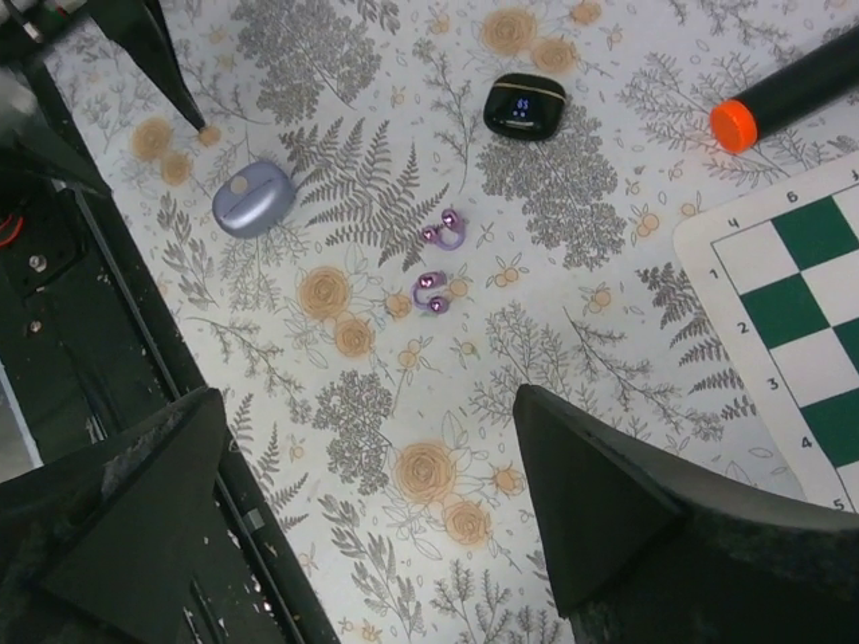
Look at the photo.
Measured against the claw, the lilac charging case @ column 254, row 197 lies left.
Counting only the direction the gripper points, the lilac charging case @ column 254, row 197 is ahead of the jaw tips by eleven inches.
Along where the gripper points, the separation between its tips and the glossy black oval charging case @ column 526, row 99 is eleven inches.
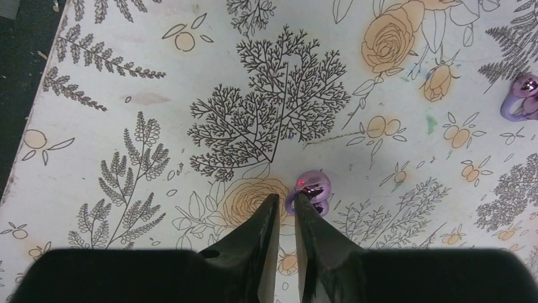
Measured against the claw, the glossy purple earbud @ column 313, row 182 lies right.
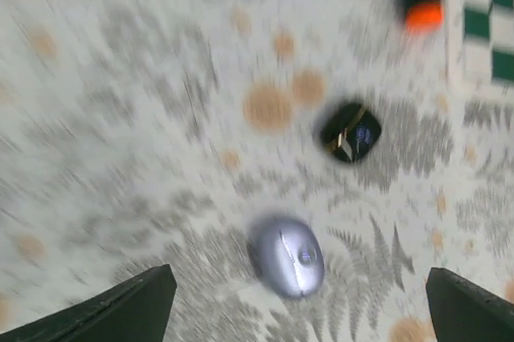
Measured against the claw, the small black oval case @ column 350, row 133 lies right.
